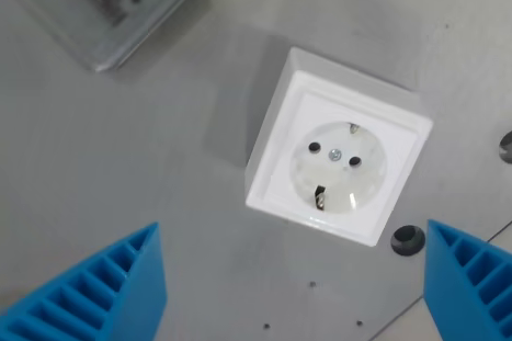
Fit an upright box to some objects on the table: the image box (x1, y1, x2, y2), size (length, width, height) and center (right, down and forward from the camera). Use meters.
white power socket: [246, 48, 433, 246], [0.063, 0.062, 0.052], [0.033, -0.013, 0.296] m

